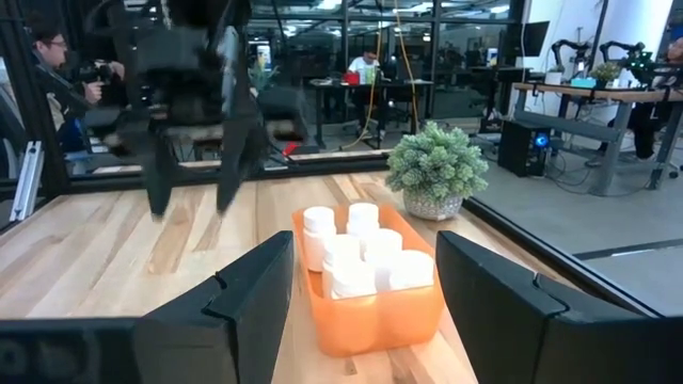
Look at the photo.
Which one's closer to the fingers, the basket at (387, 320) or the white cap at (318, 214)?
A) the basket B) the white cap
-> A
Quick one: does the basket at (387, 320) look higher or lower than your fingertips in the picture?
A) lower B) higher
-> A
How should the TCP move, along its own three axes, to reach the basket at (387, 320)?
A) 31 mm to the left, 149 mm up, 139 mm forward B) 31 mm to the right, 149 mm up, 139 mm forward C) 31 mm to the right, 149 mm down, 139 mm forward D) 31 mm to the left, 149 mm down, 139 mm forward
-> C
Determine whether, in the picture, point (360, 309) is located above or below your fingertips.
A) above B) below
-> B
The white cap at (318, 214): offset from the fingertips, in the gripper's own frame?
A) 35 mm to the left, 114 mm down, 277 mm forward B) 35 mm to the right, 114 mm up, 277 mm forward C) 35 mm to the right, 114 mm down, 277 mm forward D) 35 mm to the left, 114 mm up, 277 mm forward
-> A
